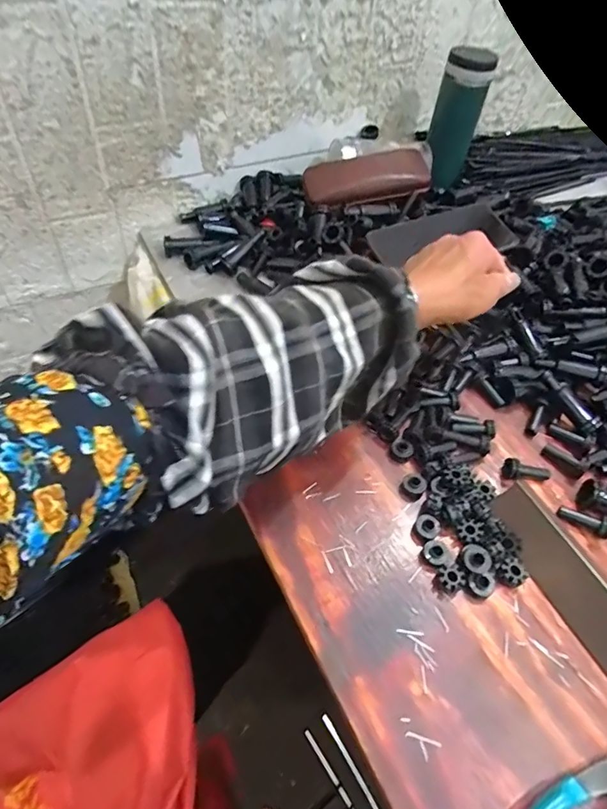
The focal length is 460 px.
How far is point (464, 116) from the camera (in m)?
0.561
